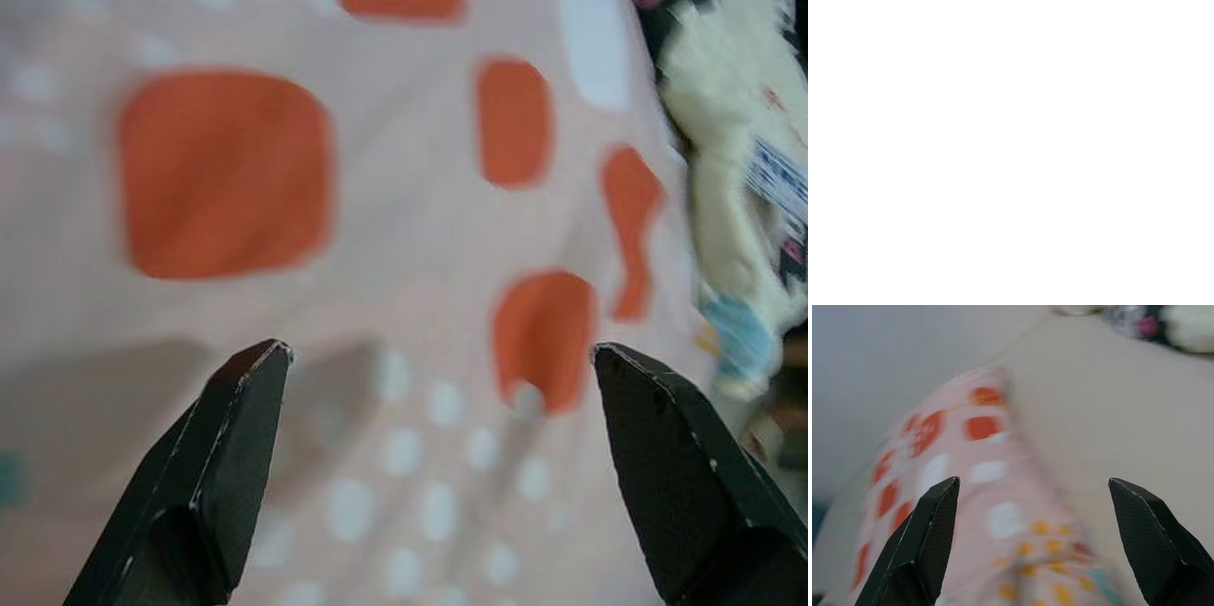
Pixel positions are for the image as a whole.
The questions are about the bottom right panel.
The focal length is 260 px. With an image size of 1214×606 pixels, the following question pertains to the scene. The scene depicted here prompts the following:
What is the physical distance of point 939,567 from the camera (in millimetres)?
82

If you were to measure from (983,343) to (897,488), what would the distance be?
664 millimetres

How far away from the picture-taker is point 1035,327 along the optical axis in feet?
3.005

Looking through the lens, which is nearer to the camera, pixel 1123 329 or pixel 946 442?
pixel 946 442

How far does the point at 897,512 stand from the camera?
0.365 metres

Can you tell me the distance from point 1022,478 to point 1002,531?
0.266 feet

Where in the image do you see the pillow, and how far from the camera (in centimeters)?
[956, 468], 35.5 centimeters

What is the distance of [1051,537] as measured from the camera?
0.855 ft

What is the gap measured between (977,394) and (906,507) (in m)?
0.262

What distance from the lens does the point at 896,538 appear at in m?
0.073

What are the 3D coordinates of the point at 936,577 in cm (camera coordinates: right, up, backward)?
(-2.4, -3.9, -8.0)

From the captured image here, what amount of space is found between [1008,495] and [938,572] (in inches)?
8.84

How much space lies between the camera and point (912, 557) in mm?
67

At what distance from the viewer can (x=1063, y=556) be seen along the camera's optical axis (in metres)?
0.249

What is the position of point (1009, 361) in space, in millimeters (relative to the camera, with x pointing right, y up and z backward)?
(-13, 331, -923)

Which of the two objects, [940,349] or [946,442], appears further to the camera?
[940,349]

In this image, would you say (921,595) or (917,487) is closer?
(921,595)

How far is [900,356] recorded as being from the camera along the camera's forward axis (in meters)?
0.832
